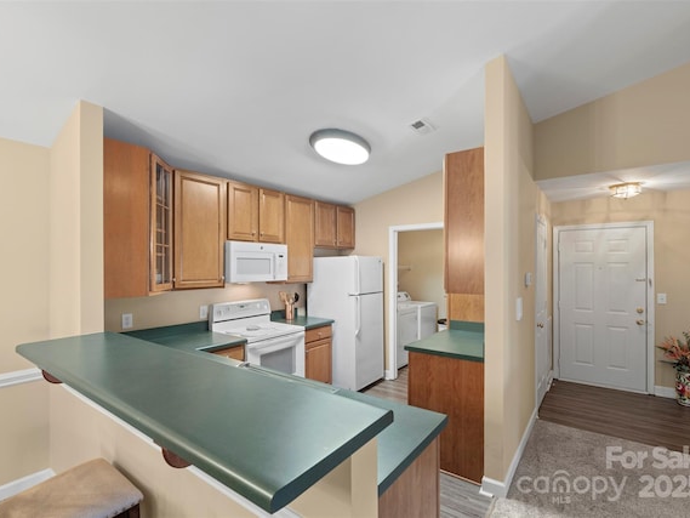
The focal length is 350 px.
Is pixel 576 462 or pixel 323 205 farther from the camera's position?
pixel 323 205

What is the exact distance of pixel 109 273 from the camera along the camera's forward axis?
2189 mm

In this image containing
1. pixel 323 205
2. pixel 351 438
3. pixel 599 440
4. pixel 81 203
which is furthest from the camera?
pixel 323 205

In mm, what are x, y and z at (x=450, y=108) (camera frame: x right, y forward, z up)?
(758, 2516, 1082)

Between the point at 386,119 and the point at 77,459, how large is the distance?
284cm

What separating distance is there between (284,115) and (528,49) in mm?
1537

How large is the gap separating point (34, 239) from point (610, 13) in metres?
3.64

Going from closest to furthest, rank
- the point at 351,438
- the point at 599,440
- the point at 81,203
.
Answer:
the point at 351,438 → the point at 81,203 → the point at 599,440

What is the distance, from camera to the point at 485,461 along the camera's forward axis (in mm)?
2212

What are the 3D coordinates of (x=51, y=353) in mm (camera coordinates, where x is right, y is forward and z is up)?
(-1048, 1241, -338)

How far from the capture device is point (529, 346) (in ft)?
9.83

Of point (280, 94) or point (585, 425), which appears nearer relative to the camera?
point (280, 94)

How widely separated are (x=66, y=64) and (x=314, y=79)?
124 cm

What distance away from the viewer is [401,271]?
6228 mm

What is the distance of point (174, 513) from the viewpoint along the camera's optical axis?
48.1 inches

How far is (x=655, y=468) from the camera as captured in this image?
97.5 inches

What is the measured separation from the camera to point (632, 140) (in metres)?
2.66

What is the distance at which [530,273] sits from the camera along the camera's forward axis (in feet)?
9.81

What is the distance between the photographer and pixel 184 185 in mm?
2819

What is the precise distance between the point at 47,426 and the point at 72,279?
3.65 feet

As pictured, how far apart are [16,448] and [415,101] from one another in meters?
3.43

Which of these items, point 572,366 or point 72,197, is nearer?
point 72,197

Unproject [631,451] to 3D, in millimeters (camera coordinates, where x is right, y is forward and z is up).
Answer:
(2194, 2690, -1478)
